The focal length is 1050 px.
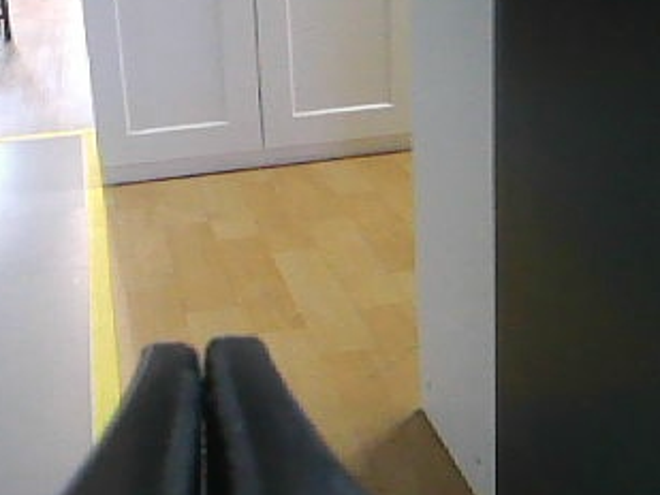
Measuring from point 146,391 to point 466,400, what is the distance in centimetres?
156.5

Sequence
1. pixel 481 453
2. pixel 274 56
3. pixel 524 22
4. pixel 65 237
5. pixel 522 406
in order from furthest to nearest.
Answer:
pixel 274 56, pixel 65 237, pixel 481 453, pixel 522 406, pixel 524 22

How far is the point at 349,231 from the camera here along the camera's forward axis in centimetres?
257.4

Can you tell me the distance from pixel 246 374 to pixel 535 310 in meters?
1.12

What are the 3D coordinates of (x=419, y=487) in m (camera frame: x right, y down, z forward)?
(0.131, 0.358, 1.686)

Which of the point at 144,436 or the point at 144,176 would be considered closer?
the point at 144,436

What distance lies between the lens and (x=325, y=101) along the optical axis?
2.99 meters

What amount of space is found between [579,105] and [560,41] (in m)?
0.07

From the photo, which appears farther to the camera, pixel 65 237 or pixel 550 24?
pixel 65 237

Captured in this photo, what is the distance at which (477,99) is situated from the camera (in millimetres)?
1388

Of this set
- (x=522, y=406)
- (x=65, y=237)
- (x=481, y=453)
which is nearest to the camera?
(x=522, y=406)

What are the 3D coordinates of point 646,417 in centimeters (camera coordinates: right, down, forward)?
(26.8, 14.2, 97.9)

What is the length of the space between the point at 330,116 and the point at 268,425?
2941 mm

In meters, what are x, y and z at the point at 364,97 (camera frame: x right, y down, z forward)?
(0.100, -0.429, 3.017)

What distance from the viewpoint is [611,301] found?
100.9 cm

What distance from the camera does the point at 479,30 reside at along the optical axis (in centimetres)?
135.4

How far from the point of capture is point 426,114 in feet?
5.32

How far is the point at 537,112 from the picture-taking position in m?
1.11

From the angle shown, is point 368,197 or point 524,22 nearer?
point 524,22

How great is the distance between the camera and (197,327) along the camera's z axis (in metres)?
2.17

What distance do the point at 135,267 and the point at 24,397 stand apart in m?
0.56

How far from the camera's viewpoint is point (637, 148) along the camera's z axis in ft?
2.98

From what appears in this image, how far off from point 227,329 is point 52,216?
32.26 inches
